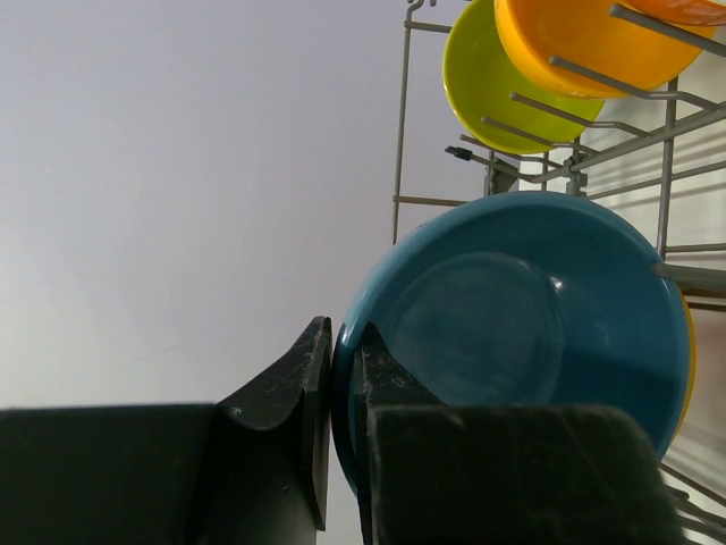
* **depth reading for the surface at (58,326):** 19.5 inches
* **the surface at (174,144) distance to camera:** 19.1 inches
* **farther of the surface at (533,371) and the surface at (199,329):** The surface at (199,329)
* **the surface at (321,132) observed depth:** 19.6 inches
* **nearest pick (the surface at (538,70), the surface at (413,63)):** The surface at (538,70)
* **d(the surface at (533,371), the surface at (174,144)):** 18.0 inches
